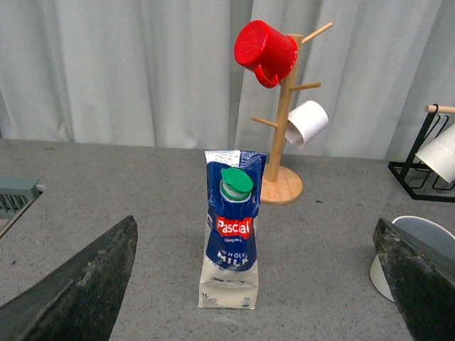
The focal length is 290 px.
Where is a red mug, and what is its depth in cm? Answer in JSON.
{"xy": [264, 51], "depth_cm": 38.4}
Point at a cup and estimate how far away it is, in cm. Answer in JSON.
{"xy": [307, 120], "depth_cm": 51.2}
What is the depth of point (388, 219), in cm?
53.4
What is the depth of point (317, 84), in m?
0.420
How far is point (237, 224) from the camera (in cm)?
26.9
